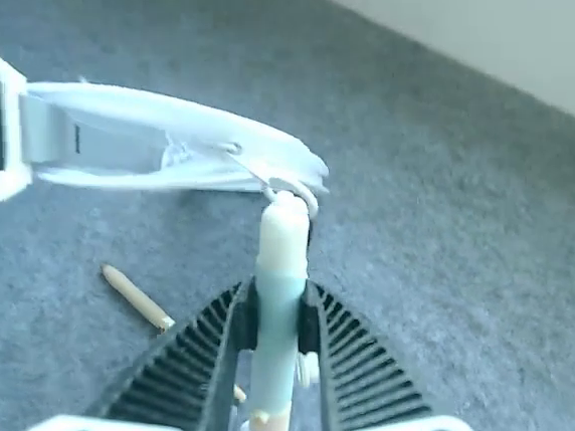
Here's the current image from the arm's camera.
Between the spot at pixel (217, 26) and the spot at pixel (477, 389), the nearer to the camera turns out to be the spot at pixel (477, 389).
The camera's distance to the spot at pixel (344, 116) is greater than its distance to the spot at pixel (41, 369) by 5 inches.
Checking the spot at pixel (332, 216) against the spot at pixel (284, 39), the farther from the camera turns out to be the spot at pixel (284, 39).
